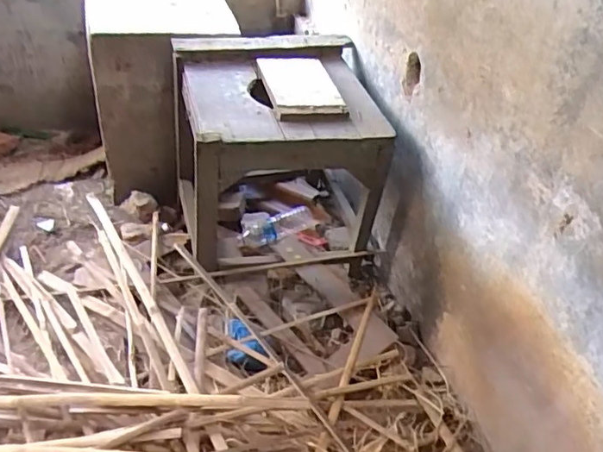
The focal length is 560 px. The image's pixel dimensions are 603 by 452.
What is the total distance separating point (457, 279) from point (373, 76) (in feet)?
1.762

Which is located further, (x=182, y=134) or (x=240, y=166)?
(x=182, y=134)

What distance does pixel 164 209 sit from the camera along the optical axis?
1.605 m

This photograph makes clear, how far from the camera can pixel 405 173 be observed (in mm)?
1275

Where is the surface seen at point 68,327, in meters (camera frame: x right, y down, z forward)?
(-0.485, 0.211, 1.193)

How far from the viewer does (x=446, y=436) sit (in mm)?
1103

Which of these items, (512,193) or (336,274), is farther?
(336,274)

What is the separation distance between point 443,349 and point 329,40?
0.831m

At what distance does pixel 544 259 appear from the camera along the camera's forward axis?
2.887 feet

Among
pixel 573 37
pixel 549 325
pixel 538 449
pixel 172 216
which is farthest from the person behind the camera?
pixel 172 216

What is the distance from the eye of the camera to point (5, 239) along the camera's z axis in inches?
55.27

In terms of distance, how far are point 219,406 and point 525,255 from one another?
23.51 inches

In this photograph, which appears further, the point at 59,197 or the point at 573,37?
the point at 59,197

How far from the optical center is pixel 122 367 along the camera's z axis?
1146mm

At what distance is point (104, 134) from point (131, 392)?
2.589 ft

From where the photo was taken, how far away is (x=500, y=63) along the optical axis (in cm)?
91.2

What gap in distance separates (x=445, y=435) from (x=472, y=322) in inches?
9.01

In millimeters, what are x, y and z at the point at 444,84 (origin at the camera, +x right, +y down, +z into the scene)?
(279, -276, 1086)

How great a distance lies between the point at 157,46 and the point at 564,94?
0.926 m

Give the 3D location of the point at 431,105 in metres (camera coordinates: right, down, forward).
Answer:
(0.266, -0.246, 1.142)

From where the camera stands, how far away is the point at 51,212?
1525 millimetres

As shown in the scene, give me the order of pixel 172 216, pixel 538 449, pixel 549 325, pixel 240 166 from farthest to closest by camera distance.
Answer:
pixel 172 216 > pixel 240 166 > pixel 538 449 > pixel 549 325

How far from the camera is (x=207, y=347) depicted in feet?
3.922
